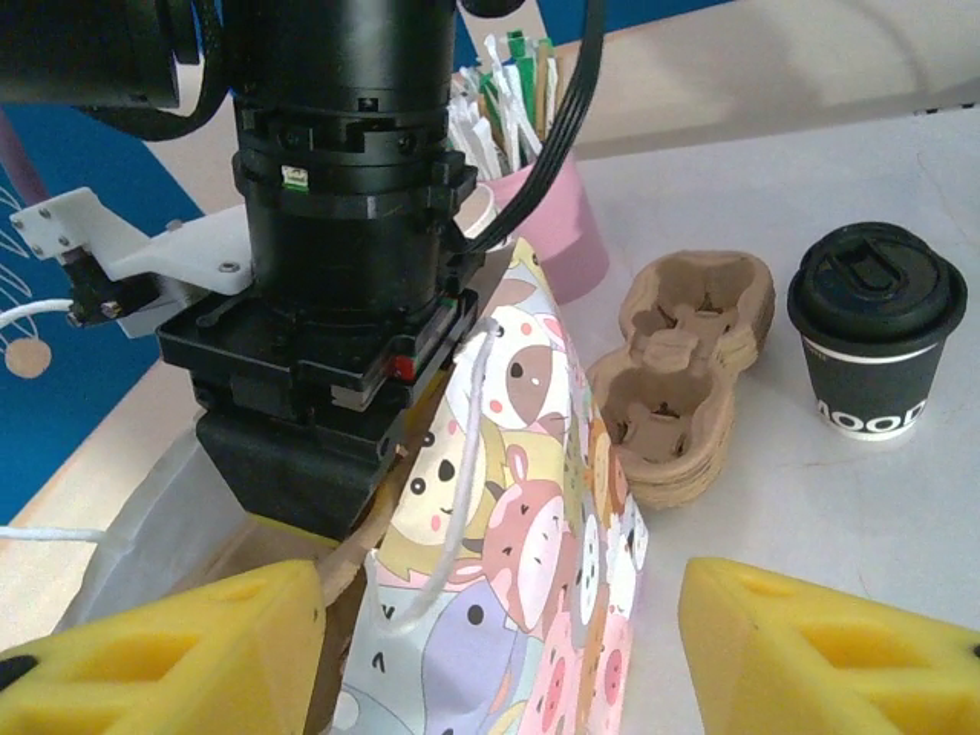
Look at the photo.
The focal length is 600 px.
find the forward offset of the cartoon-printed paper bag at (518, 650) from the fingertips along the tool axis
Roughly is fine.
74 mm

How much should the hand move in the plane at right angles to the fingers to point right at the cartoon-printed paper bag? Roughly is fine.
right 7 mm / down 104 mm

